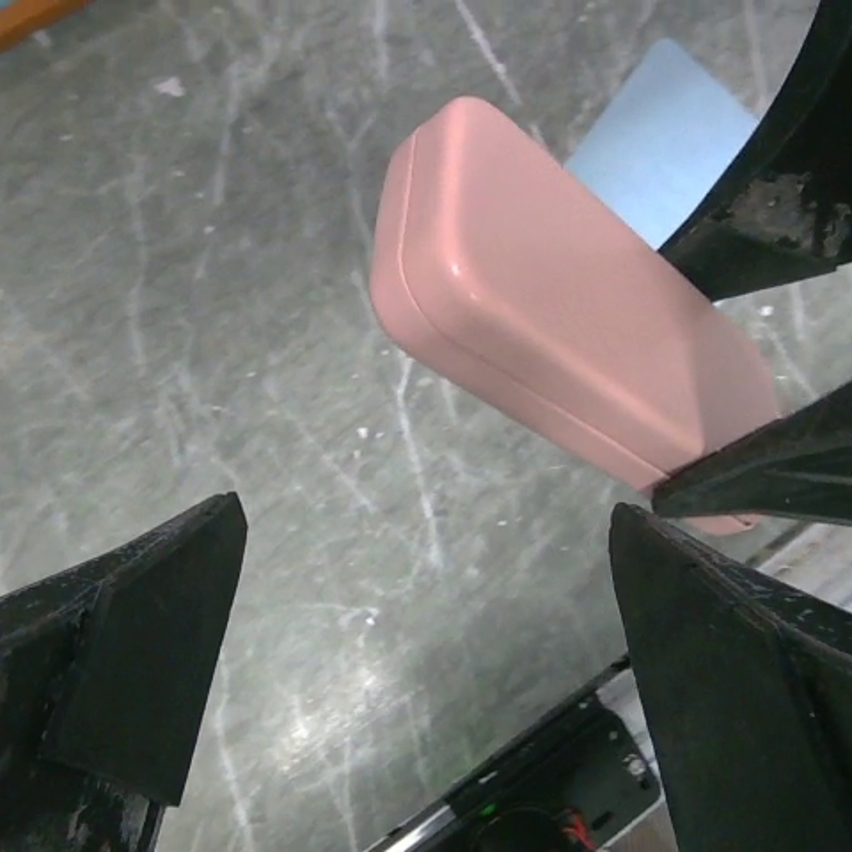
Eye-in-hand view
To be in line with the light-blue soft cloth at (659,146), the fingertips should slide 0.144 m to the right.
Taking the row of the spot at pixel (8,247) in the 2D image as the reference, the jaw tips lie below it.
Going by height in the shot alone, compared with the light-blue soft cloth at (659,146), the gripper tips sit lower.
